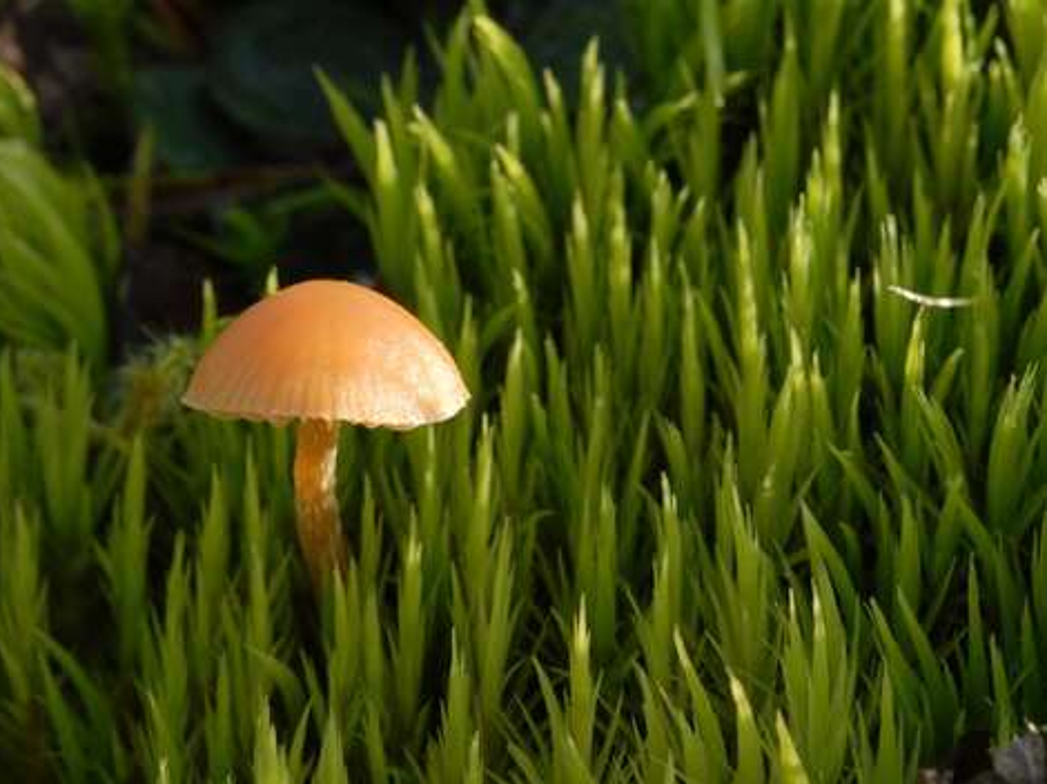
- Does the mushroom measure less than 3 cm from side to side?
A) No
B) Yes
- B) Yes
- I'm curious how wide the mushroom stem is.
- 0.3 cm
